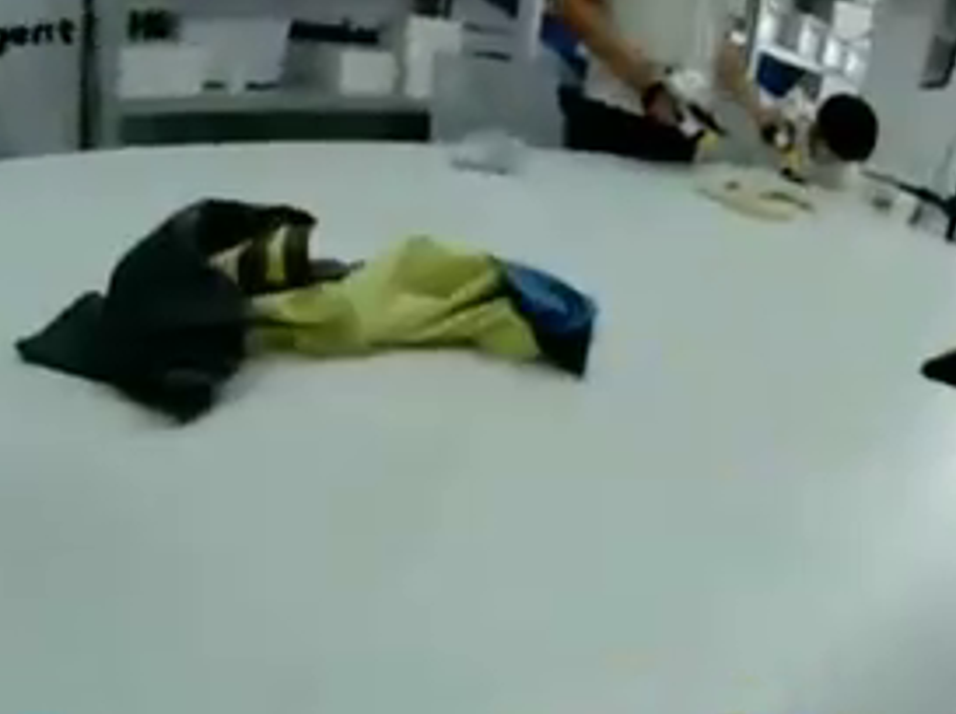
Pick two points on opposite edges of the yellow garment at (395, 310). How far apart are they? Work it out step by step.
Physical size ≈ 6.9 cm
Edge pixels: (395, 346), (397, 248)
Size in the image = √((397 − 395)² + (346 − 248)²) = 98 px
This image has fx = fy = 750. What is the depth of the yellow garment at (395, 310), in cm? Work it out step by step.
Depth = focal length × physical size ÷ size in the image = 750 × 6.9 ÷ 98 = 52.8 cm
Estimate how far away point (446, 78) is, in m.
2.25
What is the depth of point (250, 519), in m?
0.33
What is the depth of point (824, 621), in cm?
30.2
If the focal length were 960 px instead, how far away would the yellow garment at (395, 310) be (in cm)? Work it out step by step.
Depth = focal length × physical size ÷ size in the image = 960 × 6.9 ÷ 98 = 67.6 cm
